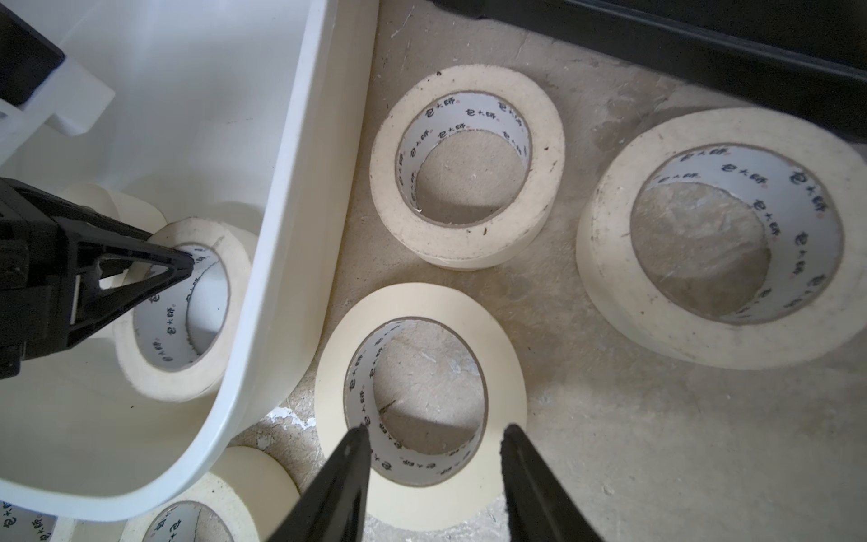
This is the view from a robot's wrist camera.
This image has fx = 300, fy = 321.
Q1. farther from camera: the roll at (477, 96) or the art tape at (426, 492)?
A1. roll

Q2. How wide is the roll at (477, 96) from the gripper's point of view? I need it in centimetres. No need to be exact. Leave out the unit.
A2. 11

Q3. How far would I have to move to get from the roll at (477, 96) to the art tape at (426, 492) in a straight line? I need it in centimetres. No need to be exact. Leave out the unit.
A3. 21

